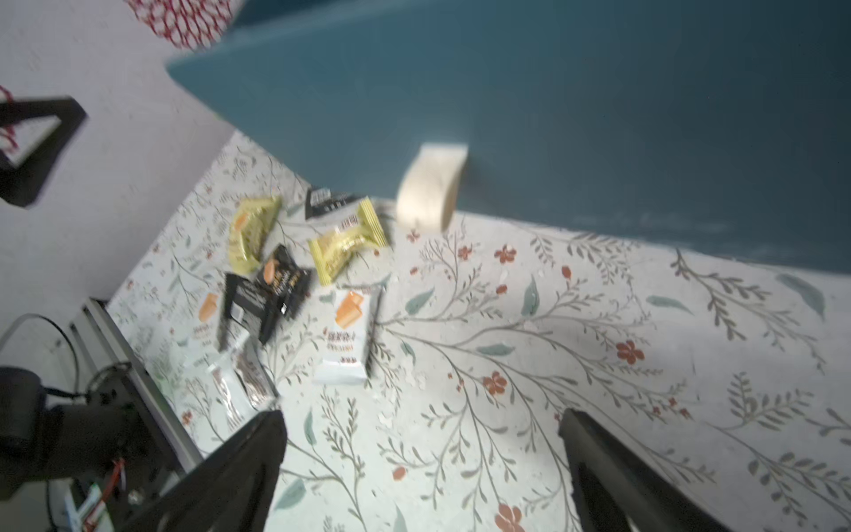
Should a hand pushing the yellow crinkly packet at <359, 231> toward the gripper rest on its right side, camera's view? No.
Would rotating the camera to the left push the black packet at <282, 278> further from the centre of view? No.
